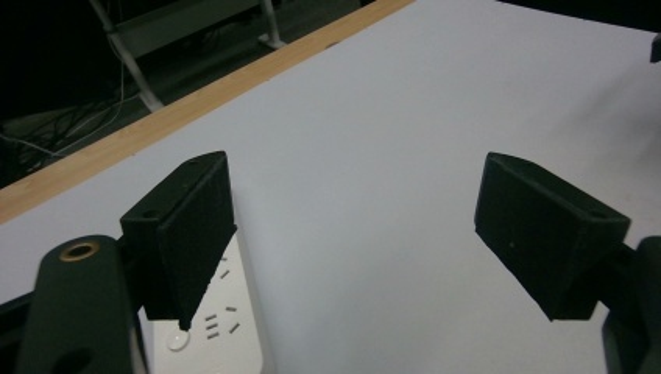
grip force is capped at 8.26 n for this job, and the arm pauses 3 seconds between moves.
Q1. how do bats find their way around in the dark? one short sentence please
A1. most bats use echolocation, making sounds and listening for the echoes.

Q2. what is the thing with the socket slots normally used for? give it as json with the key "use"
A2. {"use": "plugging in electrical devices"}

Q3. Let me know the depth of the power strip at 222,328. (in millimetres) A rough figure will do. Digits only.
A3. 224

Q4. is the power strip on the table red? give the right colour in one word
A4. white

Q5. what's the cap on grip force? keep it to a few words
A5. 8.26 n

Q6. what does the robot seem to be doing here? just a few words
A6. hovering over a table with its gripper open

